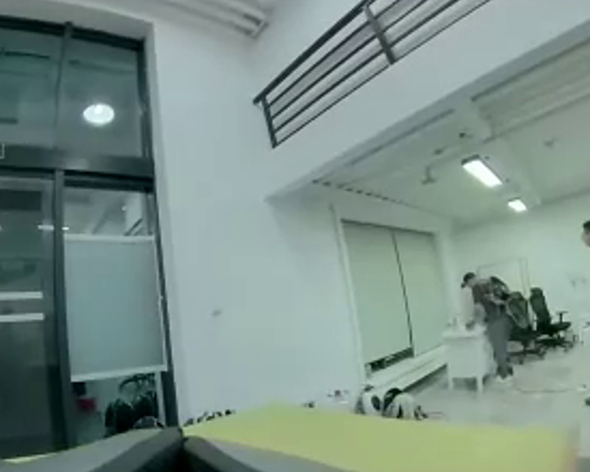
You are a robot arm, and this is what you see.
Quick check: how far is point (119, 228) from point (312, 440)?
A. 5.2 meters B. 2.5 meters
B.

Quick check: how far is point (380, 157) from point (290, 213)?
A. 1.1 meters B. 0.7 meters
A.

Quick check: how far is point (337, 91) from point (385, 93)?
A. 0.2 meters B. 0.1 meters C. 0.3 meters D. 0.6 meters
D.

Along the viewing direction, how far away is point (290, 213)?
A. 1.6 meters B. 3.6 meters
B.

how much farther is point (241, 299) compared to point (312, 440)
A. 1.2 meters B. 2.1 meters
B.

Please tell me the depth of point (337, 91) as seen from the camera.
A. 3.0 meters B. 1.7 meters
A.

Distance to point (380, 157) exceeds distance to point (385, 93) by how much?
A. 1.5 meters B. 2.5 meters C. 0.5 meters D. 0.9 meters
D.

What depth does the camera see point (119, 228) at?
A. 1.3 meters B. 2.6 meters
B.

